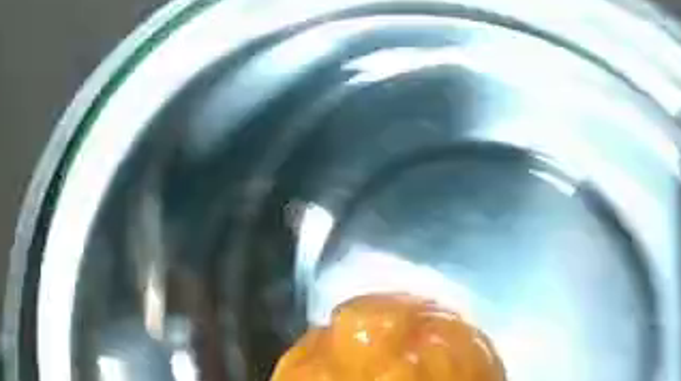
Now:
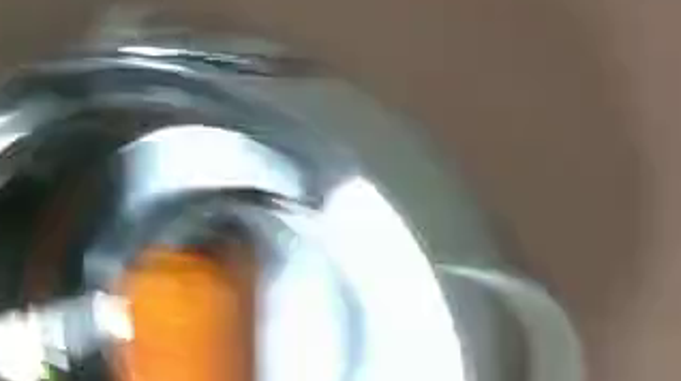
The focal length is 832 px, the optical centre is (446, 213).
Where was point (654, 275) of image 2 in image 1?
out of view
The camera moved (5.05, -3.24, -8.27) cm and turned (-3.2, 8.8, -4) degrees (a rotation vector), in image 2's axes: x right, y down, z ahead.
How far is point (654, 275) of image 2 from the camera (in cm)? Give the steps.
Match in image 1: out of view, so can't triangulate
Depth by eye ≈ 39.6 cm
